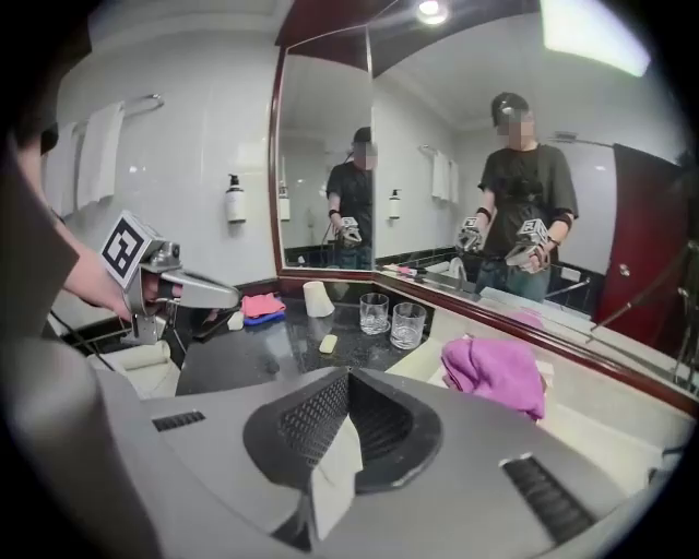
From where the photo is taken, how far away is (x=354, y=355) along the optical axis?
367mm

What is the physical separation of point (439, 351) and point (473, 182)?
170.4 cm

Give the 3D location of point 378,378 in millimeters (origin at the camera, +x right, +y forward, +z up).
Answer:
(16, 90, -57)

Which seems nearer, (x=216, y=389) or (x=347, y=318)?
(x=216, y=389)

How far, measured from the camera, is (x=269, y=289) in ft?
2.081

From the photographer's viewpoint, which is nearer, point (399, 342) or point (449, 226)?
point (399, 342)

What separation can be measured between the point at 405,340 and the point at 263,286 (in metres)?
0.558

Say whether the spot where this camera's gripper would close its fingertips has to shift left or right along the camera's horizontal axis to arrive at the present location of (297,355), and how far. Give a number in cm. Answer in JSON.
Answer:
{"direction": "left", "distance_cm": 12.4}

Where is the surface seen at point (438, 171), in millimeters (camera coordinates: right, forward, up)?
(654, 1022, 846)

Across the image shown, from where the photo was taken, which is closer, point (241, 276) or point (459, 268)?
point (241, 276)

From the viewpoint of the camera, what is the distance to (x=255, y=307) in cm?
52.3

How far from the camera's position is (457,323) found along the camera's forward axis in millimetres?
331

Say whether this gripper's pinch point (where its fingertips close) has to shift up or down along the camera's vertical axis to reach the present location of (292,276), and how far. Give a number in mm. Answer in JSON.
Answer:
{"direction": "up", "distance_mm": 78}

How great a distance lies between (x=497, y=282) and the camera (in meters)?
0.685

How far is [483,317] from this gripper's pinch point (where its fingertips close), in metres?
0.322

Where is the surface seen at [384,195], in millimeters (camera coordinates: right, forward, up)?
(184, 850, 491)

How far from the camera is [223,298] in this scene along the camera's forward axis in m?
0.176

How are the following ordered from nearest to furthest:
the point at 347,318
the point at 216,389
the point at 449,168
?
the point at 216,389 < the point at 347,318 < the point at 449,168

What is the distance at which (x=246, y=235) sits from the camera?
0.530 meters

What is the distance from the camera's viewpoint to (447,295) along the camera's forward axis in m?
0.346

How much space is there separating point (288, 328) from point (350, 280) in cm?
25.6

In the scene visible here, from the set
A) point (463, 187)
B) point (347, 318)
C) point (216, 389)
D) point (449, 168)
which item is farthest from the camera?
point (463, 187)

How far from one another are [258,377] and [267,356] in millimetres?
65

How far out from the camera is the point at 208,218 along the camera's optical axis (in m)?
0.435

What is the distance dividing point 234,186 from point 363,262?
0.504 meters

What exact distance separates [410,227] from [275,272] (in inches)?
34.71

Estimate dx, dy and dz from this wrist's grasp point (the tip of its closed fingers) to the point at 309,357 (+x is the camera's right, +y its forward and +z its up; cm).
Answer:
(-9.3, 25.3, -12.1)
